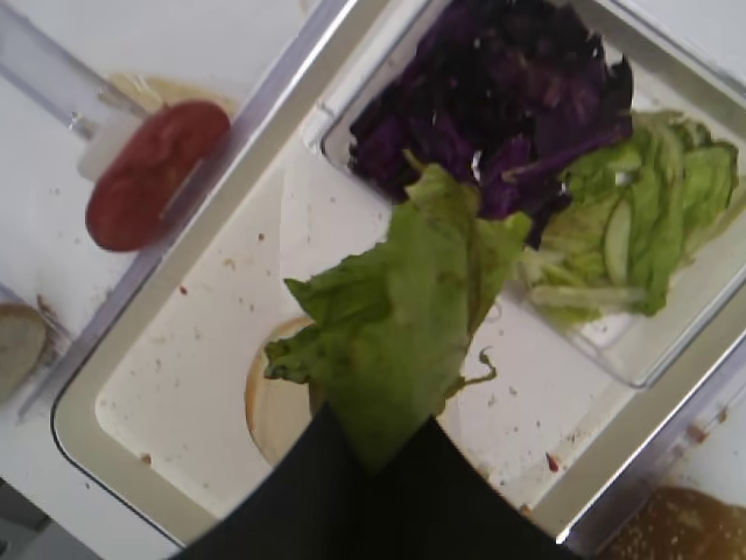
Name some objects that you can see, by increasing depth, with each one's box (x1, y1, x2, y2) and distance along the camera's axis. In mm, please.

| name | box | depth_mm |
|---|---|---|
| red oval object | [86, 100, 230, 252] | 269 |
| purple cabbage | [351, 0, 633, 244] | 276 |
| round beige slice | [0, 303, 48, 401] | 300 |
| clear plastic container | [322, 0, 746, 388] | 301 |
| round beige slice | [245, 317, 311, 466] | 310 |
| clear plastic container | [0, 0, 303, 388] | 314 |
| white tray | [55, 0, 673, 541] | 330 |

